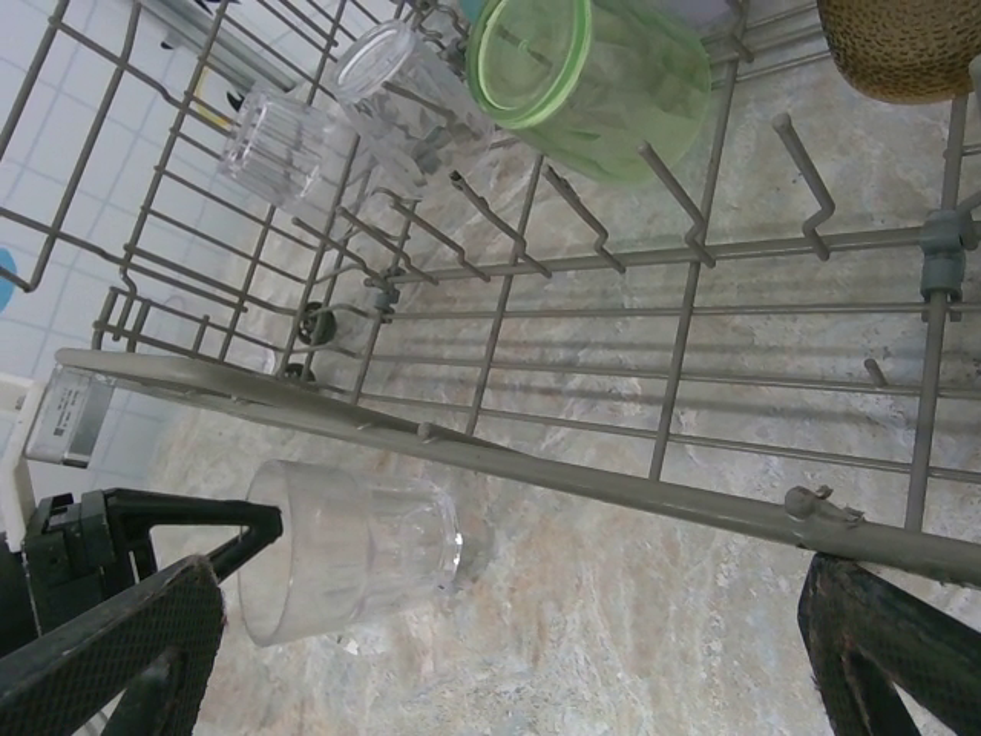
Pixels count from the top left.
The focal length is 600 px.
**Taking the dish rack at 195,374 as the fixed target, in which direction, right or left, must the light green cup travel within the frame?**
left

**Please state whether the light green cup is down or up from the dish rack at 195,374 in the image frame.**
up

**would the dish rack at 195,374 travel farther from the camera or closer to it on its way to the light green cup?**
farther

